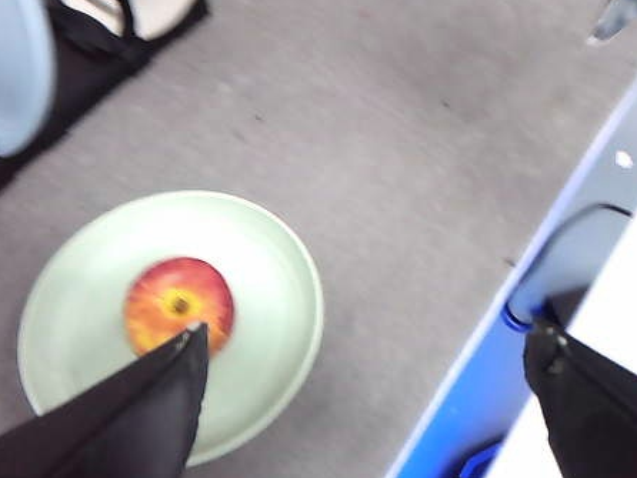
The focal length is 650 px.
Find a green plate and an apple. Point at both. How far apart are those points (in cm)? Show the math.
Green plate: at (74, 343), depth ~ 45.8 cm
Apple: at (179, 293), depth ~ 43.8 cm
Difference across the image ~ 8.7 cm
Depth difference = 45.8 - 43.8 = 2.0 cm
Straight-line distance = sqrt(difference across the image**2 + depth difference**2) = sqrt(8.7**2 + 2.0**2) = 8.9 cm
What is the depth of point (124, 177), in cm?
53.3
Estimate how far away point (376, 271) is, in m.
0.493
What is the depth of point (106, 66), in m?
0.574
